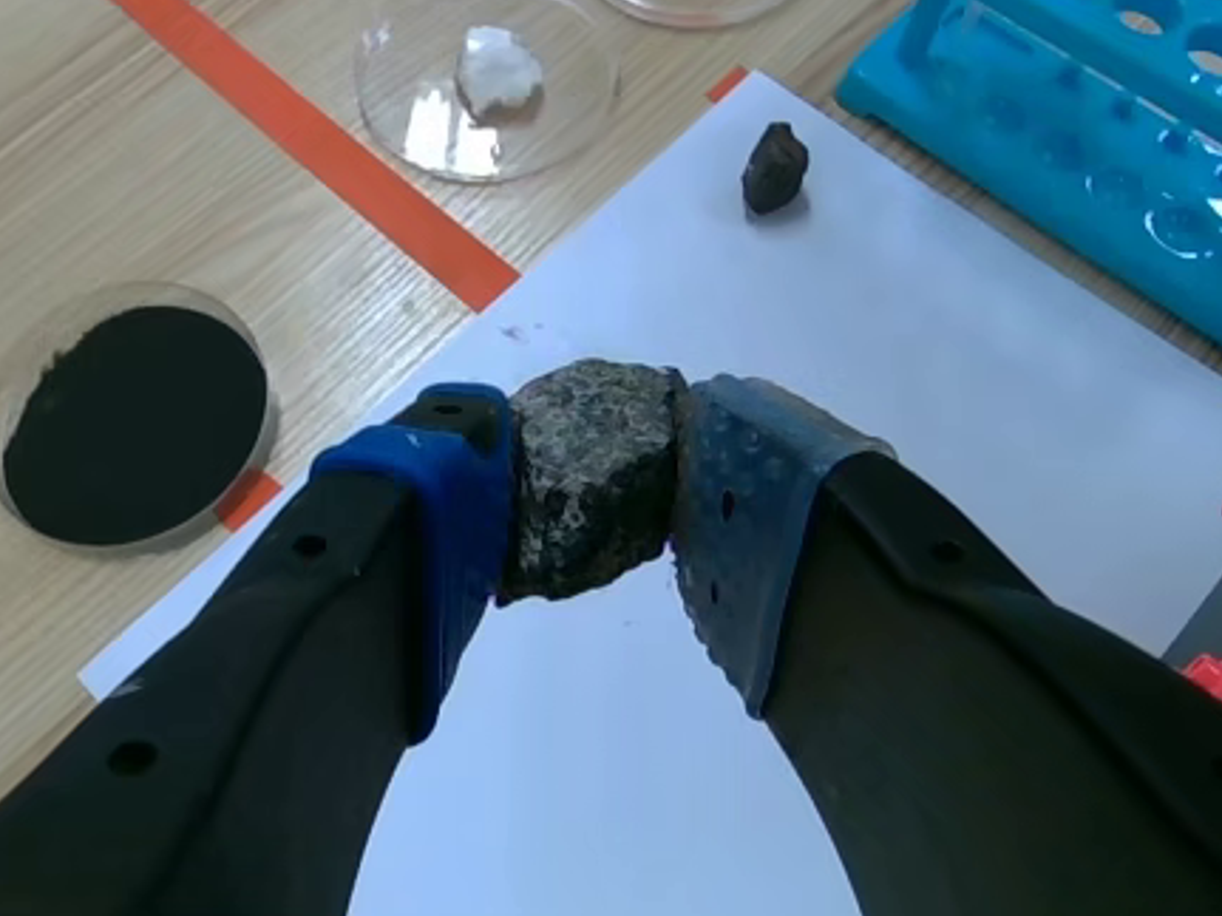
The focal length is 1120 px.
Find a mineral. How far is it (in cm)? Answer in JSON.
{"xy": [585, 452], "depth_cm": 13.4}
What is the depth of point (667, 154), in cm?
37.5
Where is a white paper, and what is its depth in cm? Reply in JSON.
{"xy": [630, 826], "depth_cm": 28.6}
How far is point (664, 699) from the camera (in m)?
0.30
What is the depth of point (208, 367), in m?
0.34
